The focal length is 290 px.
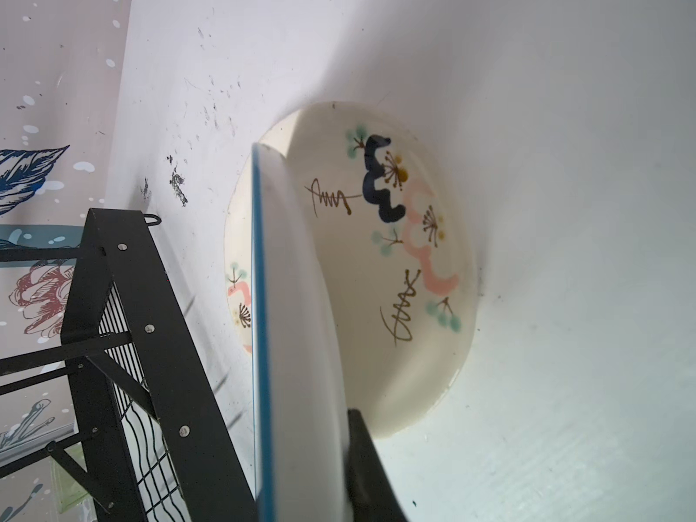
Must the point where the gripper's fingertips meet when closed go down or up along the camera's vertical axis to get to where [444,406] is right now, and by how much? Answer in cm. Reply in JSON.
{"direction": "down", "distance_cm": 2.7}

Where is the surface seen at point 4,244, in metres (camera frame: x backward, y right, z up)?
(-0.444, -0.575, 0.025)

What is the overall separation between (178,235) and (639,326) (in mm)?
379

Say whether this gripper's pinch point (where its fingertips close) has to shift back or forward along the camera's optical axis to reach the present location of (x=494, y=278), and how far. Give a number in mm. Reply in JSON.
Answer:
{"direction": "forward", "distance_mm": 56}

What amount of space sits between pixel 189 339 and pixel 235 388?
2.62 inches

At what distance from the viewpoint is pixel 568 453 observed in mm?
140

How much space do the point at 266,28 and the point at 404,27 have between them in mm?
124

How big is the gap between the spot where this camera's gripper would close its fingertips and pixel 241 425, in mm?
239

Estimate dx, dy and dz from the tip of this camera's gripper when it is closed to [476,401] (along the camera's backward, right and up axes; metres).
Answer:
(-0.066, 0.075, -0.020)

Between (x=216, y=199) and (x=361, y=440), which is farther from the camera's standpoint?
(x=216, y=199)

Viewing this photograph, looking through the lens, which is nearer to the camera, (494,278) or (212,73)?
(494,278)

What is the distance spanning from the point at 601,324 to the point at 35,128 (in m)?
0.66

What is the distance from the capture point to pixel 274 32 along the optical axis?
0.22 meters

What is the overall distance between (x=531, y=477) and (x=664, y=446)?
2.06 inches

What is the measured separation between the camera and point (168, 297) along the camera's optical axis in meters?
0.30

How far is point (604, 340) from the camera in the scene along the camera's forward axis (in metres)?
0.13

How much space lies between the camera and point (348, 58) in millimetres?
185

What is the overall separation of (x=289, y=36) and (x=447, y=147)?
0.488 feet

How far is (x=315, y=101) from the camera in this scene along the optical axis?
0.666 feet

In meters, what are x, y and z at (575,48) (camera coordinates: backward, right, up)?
(-0.127, 0.093, 0.082)

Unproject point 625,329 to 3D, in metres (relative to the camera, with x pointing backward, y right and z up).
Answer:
(-0.127, 0.110, -0.026)

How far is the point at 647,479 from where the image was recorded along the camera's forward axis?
0.13 metres

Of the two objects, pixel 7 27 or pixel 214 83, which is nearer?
pixel 214 83

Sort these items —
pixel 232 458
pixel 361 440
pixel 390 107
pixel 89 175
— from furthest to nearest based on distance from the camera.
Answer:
pixel 89 175 > pixel 232 458 > pixel 390 107 > pixel 361 440

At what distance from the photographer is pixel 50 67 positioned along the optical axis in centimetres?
36.9

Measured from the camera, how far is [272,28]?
222mm

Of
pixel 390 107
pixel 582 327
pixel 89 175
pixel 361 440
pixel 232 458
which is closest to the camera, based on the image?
pixel 361 440
